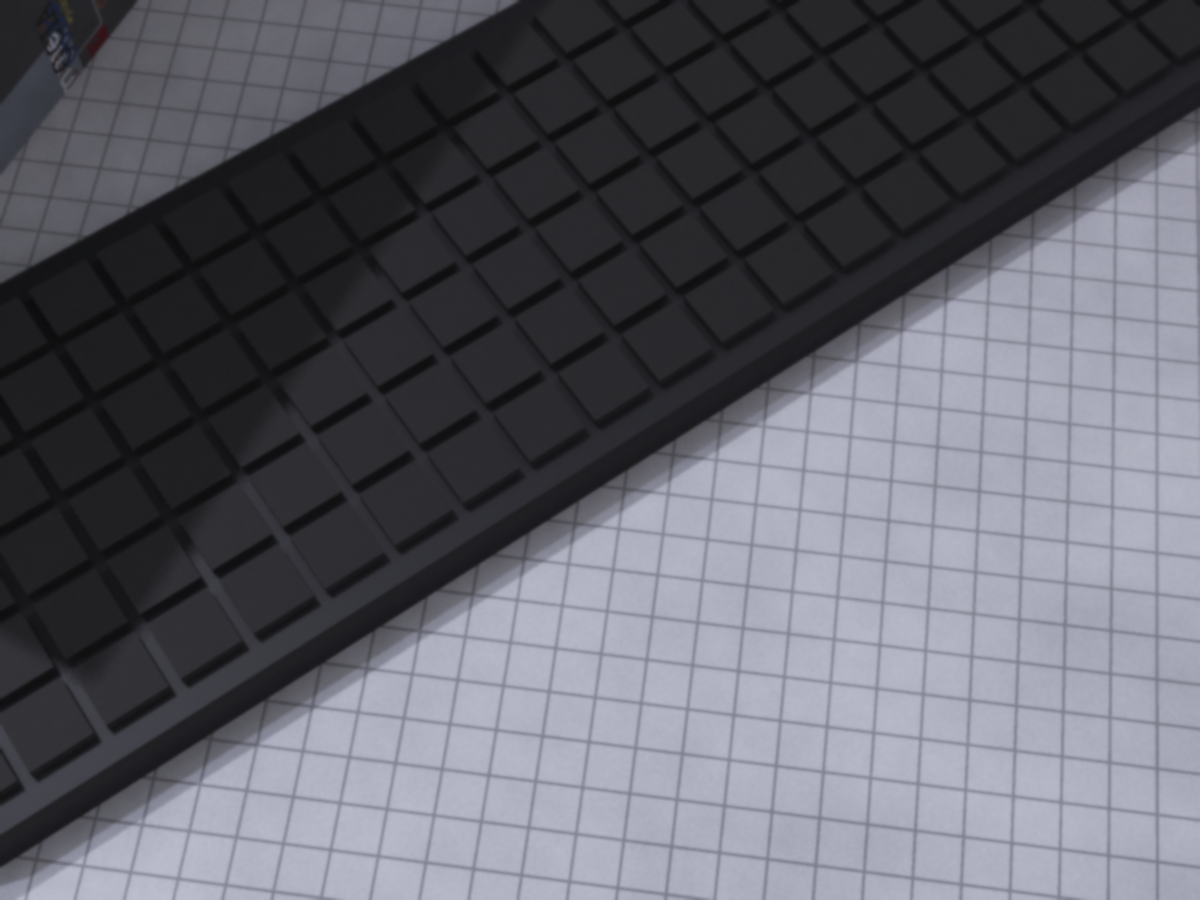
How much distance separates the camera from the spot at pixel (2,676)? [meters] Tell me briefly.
0.417 m, roughly.
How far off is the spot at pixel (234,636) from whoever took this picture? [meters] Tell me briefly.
0.421 m, roughly.
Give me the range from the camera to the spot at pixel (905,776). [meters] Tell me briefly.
About 0.424 m.
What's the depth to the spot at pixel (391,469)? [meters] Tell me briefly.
Around 0.443 m.
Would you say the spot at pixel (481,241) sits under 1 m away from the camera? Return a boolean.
True
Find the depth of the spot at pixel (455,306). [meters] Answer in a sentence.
It's roughly 0.460 m from the lens.
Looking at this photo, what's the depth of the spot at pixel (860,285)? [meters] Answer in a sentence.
Its depth is about 0.466 m.
